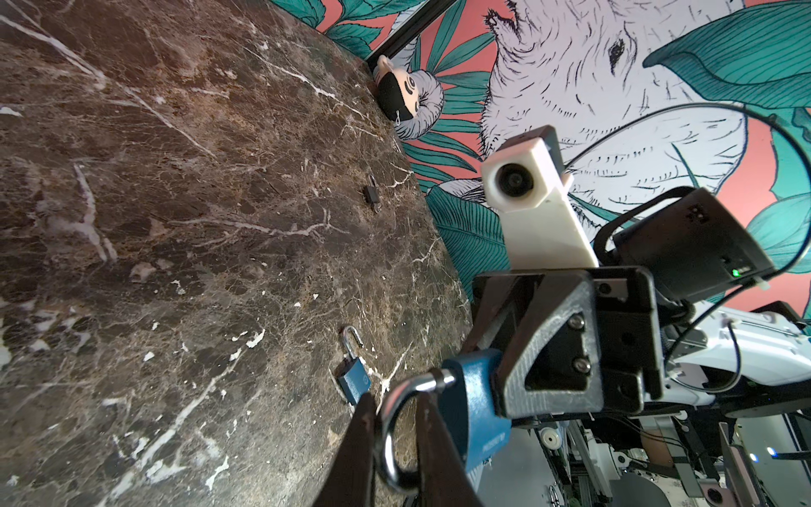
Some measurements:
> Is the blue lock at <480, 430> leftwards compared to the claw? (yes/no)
no
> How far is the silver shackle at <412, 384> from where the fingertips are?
The fingertips are 10 mm from the silver shackle at <412, 384>.
